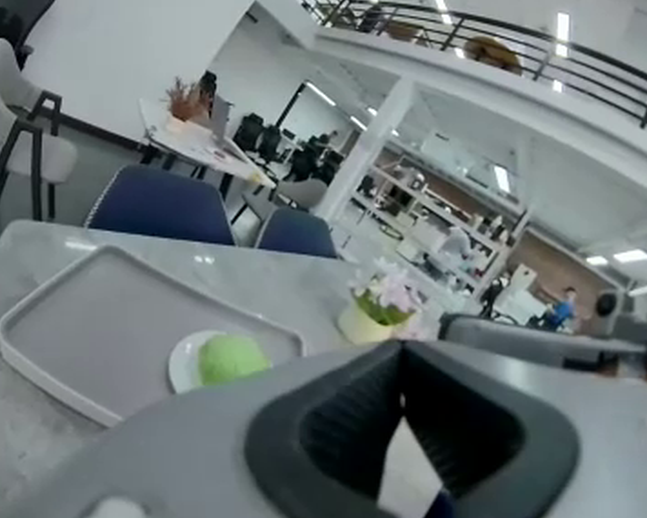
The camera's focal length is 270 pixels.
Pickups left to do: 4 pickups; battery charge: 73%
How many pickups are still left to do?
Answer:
There are 4 pickups left to do.
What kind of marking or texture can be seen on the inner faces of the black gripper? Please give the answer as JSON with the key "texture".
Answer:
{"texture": "ridged"}
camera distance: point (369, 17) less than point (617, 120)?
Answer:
Nope.
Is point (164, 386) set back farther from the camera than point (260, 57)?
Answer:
Nope.
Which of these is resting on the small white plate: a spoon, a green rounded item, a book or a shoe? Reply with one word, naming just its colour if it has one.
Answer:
Green
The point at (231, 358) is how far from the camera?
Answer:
345 millimeters.
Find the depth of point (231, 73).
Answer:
4398 millimeters.
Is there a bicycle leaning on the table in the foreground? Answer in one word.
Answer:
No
